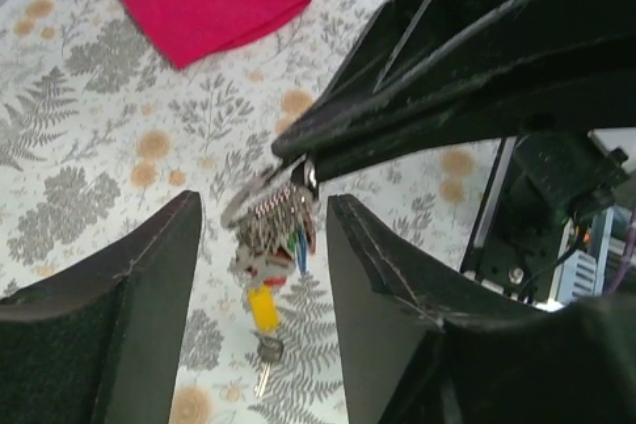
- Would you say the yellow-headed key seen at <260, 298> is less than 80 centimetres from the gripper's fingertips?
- yep
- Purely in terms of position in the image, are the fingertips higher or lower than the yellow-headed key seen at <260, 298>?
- higher
